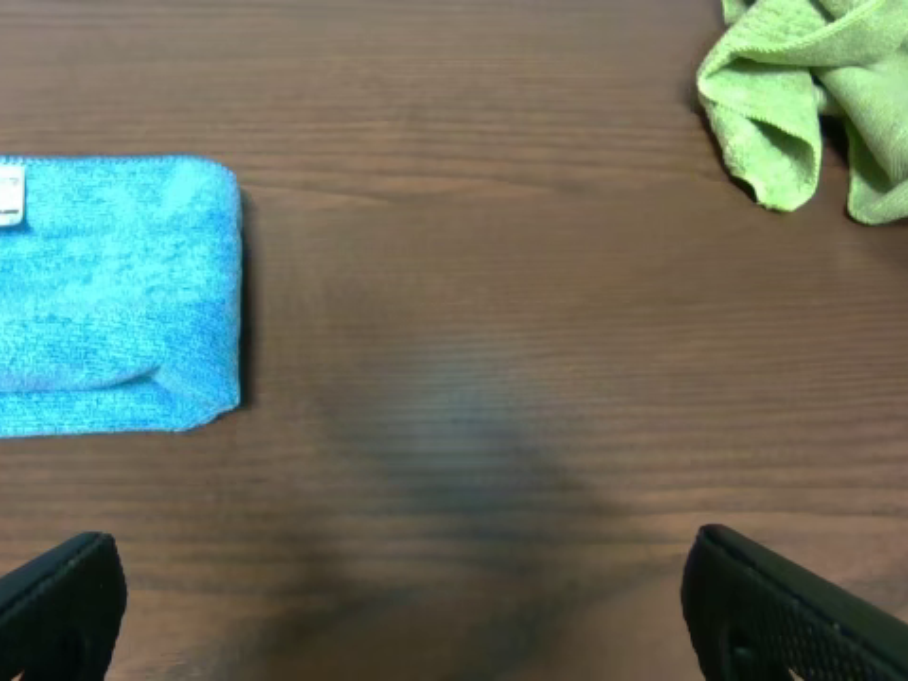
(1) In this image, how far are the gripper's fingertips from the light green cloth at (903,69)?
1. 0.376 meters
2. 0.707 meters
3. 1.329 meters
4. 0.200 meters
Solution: 1
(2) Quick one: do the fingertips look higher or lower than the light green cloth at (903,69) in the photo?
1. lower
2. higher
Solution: 1
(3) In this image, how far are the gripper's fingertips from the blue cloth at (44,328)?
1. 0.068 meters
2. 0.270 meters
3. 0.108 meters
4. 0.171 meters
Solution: 4
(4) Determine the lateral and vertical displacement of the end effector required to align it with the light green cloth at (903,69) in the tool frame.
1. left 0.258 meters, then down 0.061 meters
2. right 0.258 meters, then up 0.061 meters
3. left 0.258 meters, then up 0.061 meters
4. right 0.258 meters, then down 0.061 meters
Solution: 2
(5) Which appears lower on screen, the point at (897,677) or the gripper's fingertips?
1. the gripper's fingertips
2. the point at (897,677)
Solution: 2
